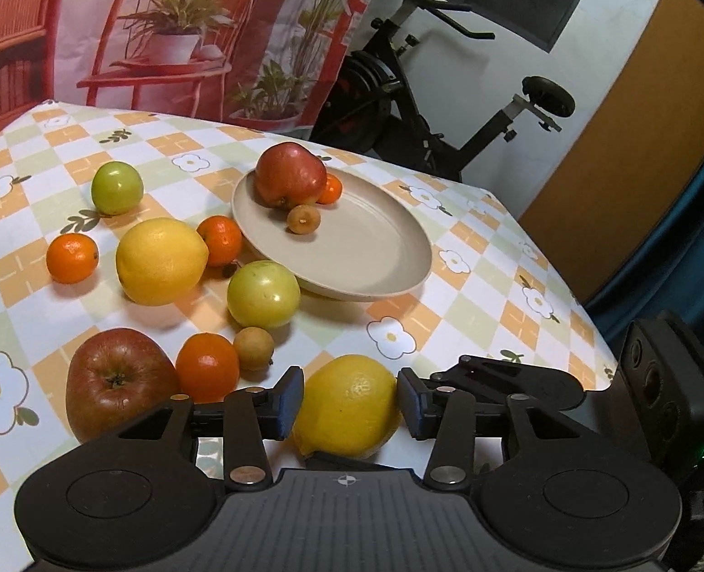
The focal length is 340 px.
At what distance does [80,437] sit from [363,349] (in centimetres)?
19.5

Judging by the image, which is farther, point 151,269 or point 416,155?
point 416,155

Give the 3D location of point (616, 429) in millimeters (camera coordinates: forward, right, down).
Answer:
(124, 137, 73)

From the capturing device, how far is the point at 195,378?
0.512ft

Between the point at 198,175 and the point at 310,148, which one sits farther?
the point at 310,148

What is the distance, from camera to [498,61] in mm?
1118

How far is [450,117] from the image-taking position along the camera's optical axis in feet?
4.407

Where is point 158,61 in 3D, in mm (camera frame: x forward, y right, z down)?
(597, -469, -555)

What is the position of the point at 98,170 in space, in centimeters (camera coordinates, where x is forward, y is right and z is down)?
(21.0, -20.6, -9.6)

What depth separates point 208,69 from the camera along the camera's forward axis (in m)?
0.738

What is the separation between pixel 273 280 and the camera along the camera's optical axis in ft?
0.682

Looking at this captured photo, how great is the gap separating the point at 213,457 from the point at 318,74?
1284 millimetres

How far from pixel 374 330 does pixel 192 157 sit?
0.279m

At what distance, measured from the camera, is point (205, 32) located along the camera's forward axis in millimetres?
637

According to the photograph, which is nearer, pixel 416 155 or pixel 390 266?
pixel 390 266

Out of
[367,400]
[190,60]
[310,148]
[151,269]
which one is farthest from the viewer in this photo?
[190,60]

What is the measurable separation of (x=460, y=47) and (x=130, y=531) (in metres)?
1.657

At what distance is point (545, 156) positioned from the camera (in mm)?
1203

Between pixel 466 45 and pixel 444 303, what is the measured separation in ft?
4.644

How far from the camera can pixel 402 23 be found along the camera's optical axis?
1.049m

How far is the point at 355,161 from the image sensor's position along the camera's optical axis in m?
0.487

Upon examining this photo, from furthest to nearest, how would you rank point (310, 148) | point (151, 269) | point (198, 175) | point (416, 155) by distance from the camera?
point (416, 155) > point (310, 148) > point (198, 175) > point (151, 269)

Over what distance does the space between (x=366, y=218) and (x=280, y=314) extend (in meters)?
0.191
